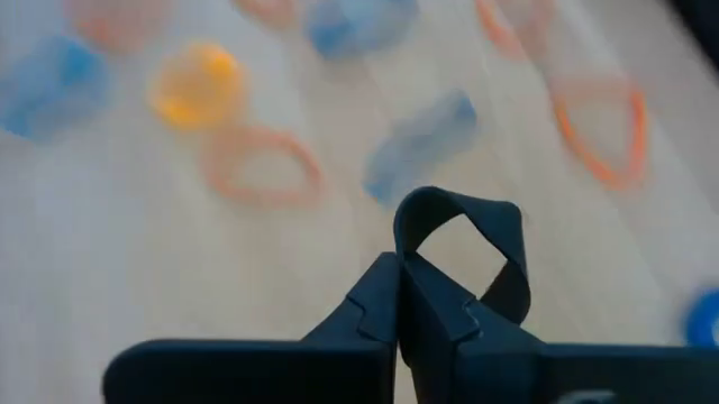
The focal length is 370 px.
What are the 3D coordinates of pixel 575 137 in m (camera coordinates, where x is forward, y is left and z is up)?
(0.217, -0.128, 0.041)

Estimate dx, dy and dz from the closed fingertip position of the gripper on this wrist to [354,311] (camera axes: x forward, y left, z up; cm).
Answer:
(-4.1, 1.2, -0.1)

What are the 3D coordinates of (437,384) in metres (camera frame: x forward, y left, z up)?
(0.068, -0.014, -0.033)

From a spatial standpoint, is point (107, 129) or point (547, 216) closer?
point (547, 216)

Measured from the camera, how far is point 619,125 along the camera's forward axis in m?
0.217

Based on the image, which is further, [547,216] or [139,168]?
[139,168]

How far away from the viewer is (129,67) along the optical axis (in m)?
0.246

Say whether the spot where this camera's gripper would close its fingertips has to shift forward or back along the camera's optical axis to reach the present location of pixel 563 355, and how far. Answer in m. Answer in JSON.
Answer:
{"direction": "back", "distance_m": 0.075}

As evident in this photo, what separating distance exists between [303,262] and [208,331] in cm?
6.9

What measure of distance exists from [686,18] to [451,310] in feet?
0.918

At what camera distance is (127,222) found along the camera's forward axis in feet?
0.744

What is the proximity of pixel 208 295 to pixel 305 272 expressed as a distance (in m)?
0.060

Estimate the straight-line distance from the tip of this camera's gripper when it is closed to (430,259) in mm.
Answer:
106

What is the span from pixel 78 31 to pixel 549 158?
32.9 centimetres

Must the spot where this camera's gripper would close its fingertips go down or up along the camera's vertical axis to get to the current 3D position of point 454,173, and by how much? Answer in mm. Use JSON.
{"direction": "up", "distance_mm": 38}

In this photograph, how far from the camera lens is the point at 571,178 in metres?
0.213

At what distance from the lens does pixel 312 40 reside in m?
0.240

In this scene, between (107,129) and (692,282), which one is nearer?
(692,282)

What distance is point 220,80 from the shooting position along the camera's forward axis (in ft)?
0.784

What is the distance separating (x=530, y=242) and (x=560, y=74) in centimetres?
10.8

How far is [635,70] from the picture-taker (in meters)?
0.222

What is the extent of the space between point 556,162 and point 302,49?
17.5 cm

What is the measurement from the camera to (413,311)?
0.269 feet

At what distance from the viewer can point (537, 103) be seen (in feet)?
0.729

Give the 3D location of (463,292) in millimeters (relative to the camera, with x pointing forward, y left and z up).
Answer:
(77, -21, -18)
